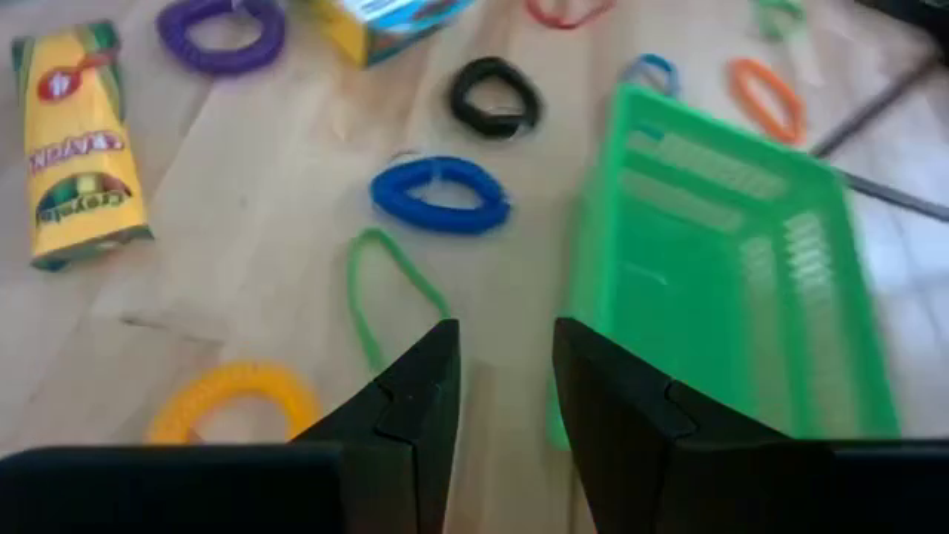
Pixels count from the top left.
**Question:** To centre the green tray at <716, 275> in the photo, should the green tray at <716, 275> be slid right or left, as seen from the camera?
**Answer:** left

**Question:** Of right or left, which half of the picture contains the yellow crayon box at <83, 187>?
**Answer:** left

